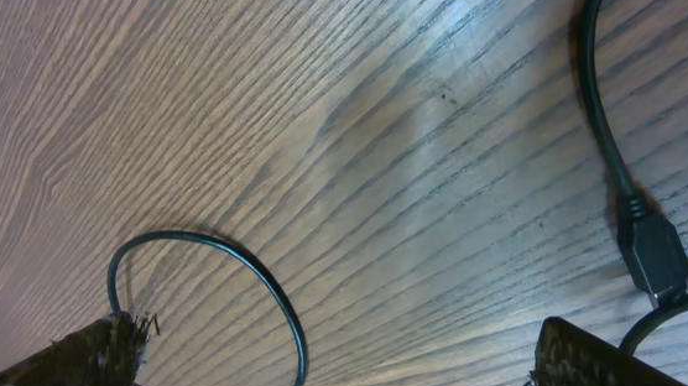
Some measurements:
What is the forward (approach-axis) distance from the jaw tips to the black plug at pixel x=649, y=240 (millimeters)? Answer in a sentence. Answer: Along the gripper's pointing direction, the black plug at pixel x=649, y=240 lies ahead of the fingertips by 42 millimeters.
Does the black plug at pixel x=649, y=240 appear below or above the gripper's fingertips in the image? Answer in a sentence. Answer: In the image, the black plug at pixel x=649, y=240 is above the gripper's fingertips.
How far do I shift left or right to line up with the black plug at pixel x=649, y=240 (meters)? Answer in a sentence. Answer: With respect to the gripper tips, the lateral displacement of the black plug at pixel x=649, y=240 is 0.101 meters to the right.
